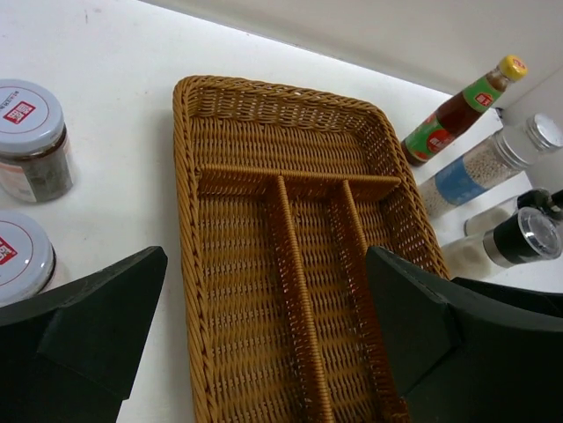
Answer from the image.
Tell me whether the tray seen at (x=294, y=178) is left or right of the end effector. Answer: right
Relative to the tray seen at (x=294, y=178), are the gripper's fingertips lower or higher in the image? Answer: lower
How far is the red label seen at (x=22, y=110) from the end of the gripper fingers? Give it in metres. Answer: 0.233
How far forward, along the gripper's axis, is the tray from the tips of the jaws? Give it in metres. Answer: 0.188
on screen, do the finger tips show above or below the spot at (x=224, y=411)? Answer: above
